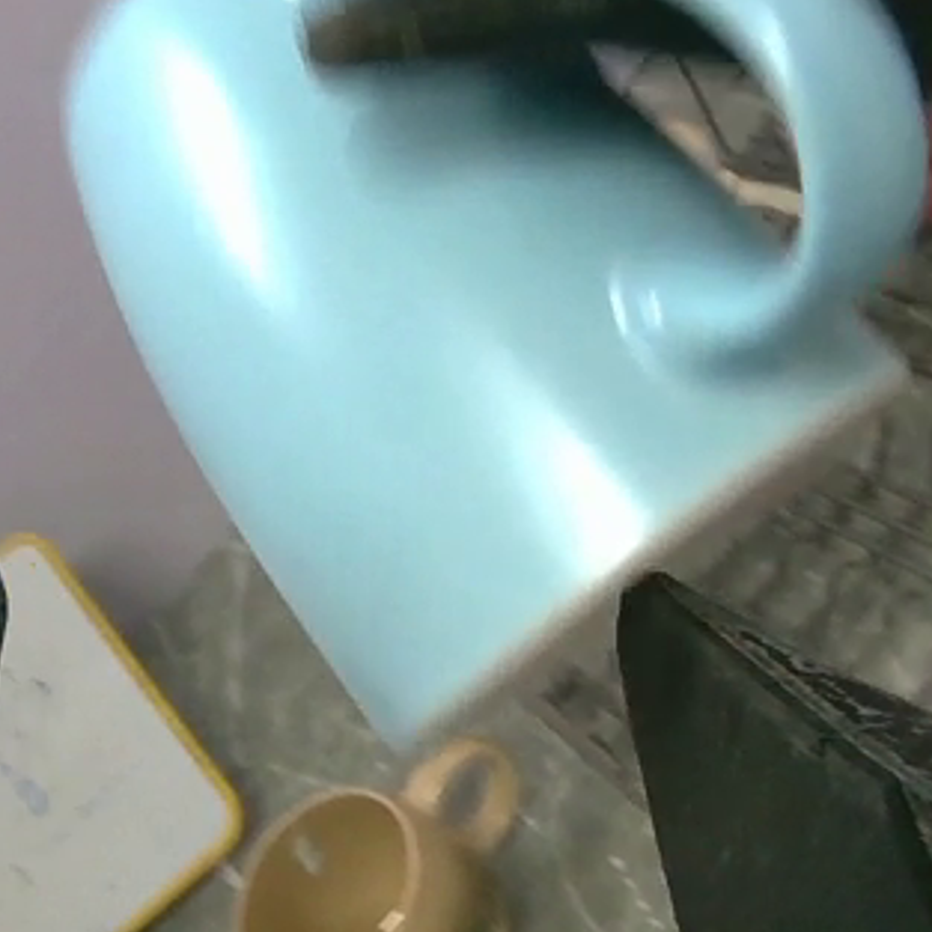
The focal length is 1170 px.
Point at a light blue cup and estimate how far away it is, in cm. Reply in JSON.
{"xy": [477, 352], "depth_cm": 12.4}
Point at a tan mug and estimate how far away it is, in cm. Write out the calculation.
Position in the image: (326, 921)
Edge pixels: (243, 897), (505, 907)
Apparent size = √((505 − 243)² + (907 − 897)²) = 262 px
True size ≈ 10.5 cm
Depth = focal length × true size ÷ apparent size = 1170 × 10.5 ÷ 262 = 46.9 cm
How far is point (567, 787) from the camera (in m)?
0.520
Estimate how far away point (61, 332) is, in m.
0.694
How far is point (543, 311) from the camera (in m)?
0.123
